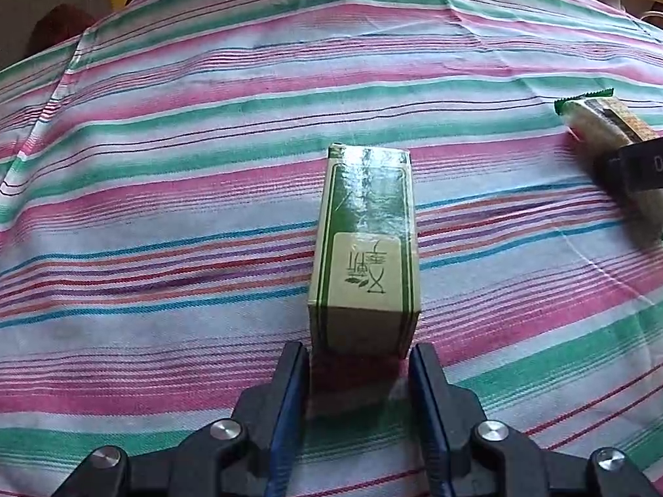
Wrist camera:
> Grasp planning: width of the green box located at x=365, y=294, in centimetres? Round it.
Just about 3 centimetres.
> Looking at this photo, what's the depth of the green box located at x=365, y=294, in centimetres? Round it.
Looks like 10 centimetres.
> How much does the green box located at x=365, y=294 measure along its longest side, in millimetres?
Maybe 66 millimetres.
